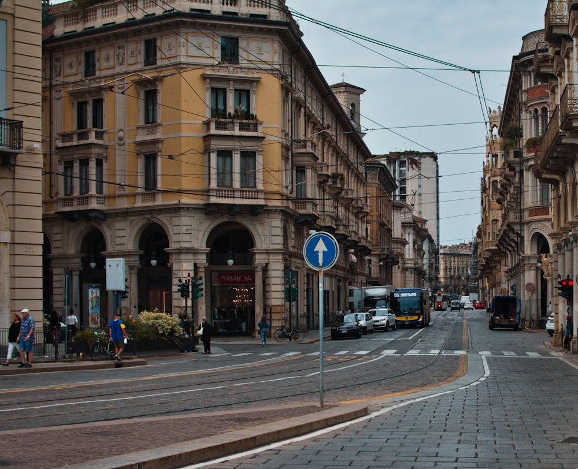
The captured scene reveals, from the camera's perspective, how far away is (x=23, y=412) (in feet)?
45.5

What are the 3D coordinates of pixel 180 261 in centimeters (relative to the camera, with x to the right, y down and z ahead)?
(-589, 148, 4506)

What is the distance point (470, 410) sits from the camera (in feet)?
46.0

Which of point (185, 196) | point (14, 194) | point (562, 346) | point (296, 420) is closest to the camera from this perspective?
point (296, 420)

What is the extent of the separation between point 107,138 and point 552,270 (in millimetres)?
25509

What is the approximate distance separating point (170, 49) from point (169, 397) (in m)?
32.1

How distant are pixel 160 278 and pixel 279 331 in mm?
8310

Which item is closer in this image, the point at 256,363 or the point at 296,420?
the point at 296,420

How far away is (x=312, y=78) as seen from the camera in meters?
54.7

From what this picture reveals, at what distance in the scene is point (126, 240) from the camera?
4669cm

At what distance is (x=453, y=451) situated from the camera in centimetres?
977

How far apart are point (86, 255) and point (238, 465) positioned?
43.0 m

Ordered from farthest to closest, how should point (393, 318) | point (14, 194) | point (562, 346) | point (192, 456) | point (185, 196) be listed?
point (393, 318) > point (185, 196) > point (562, 346) > point (14, 194) > point (192, 456)

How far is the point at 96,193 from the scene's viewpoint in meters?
47.0

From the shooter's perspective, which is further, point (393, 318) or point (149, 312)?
point (393, 318)

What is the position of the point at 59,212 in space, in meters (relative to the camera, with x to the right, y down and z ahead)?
(-13.10, -1.24, 47.69)

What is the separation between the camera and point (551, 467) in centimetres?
878

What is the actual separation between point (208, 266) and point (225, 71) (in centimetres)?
1138

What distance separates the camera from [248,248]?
4903 centimetres

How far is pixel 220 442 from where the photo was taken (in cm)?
952

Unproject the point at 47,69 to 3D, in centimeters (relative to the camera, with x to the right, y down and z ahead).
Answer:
(-1433, -983, 4953)

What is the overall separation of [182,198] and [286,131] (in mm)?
7524
